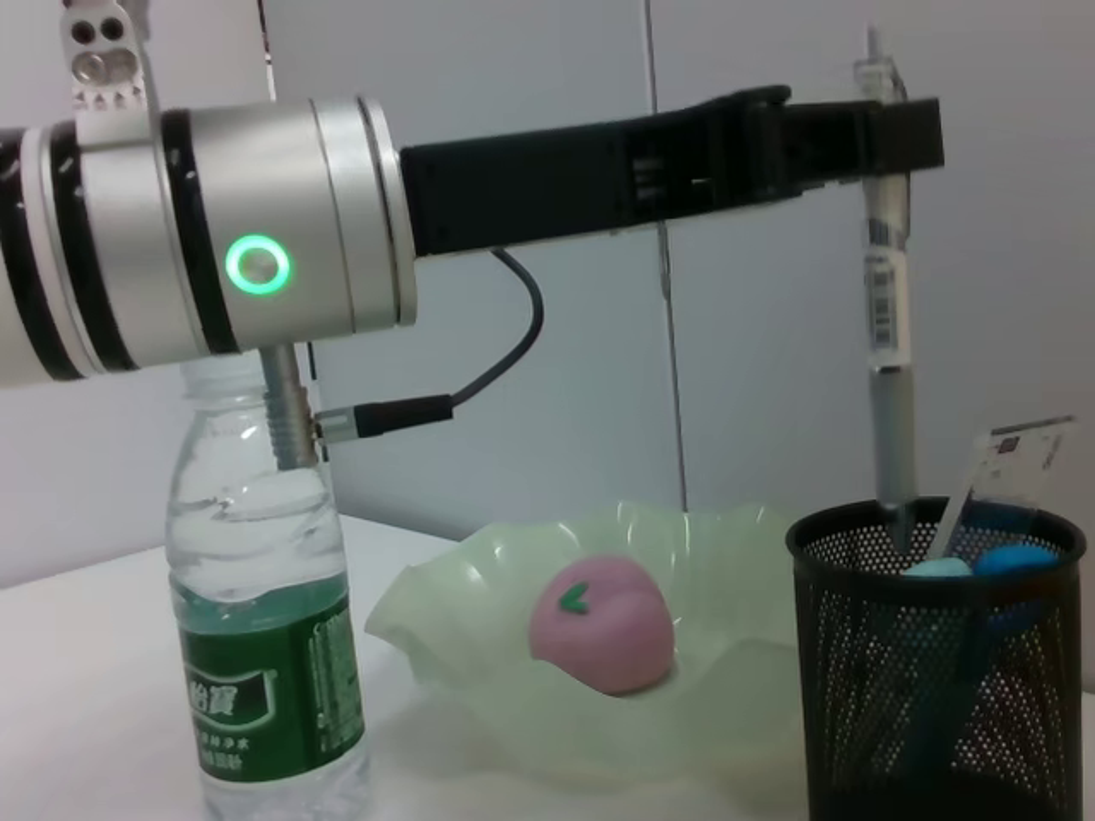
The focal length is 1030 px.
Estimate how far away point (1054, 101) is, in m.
0.388
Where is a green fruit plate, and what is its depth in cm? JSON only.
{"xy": [445, 616], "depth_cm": 46.9}
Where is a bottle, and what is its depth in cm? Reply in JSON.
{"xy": [267, 633], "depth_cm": 35.1}
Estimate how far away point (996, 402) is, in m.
0.429
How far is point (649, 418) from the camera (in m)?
0.577
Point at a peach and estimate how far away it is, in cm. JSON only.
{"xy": [592, 623], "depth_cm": 45.1}
